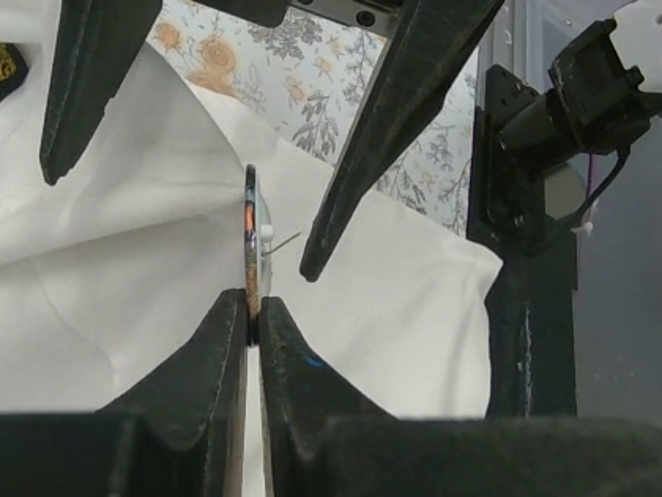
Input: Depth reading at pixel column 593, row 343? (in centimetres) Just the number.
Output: 56.1
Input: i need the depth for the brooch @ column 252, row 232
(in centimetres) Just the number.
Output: 14.4
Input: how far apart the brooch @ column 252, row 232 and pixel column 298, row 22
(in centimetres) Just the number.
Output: 40.6
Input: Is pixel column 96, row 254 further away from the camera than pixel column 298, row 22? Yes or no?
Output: No.
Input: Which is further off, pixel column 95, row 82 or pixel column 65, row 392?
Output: pixel column 65, row 392
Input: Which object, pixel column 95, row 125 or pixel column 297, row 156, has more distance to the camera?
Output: pixel column 297, row 156
